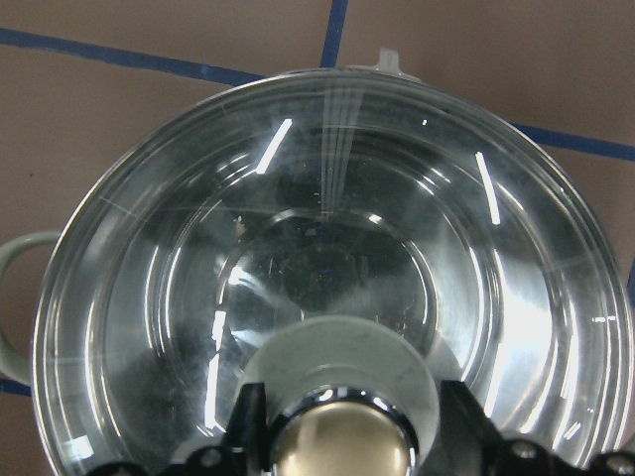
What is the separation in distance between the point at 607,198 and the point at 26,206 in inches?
15.69

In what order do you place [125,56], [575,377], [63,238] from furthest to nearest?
[125,56]
[575,377]
[63,238]

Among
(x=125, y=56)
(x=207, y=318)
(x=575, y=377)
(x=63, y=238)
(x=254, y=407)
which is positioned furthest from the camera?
(x=125, y=56)

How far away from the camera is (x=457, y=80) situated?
30.5 cm

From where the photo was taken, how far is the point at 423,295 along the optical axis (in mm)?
255

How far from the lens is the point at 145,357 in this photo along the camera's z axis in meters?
0.214

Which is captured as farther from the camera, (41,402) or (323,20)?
(323,20)

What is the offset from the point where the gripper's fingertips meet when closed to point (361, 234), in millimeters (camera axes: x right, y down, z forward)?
(9, -60, 78)

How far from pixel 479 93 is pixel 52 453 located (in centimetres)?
30.6

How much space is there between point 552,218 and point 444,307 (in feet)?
0.278

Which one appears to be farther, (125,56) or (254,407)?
(125,56)

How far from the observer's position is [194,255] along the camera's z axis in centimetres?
21.6

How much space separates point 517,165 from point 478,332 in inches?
3.83

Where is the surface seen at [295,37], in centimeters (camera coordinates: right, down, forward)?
(-1.9, -12.9, 30.0)

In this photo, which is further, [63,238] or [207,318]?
[207,318]

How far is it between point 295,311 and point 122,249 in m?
0.099

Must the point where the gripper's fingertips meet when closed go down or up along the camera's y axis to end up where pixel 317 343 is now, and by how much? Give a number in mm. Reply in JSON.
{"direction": "up", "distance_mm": 24}

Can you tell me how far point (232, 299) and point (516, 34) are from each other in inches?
9.84

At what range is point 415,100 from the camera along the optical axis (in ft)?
0.598

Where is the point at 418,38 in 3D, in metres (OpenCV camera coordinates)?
(0.062, -0.129, 0.301)

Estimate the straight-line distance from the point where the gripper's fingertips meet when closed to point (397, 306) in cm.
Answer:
10.9

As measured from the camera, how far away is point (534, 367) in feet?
0.708

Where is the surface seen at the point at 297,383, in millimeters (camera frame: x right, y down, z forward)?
(-8, 46, 141)

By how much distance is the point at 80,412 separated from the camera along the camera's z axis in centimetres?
19.0

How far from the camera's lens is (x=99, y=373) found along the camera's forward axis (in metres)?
0.196

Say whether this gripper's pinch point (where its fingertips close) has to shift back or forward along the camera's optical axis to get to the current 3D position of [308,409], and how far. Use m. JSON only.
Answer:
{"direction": "back", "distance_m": 0.032}

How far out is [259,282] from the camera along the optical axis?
235mm
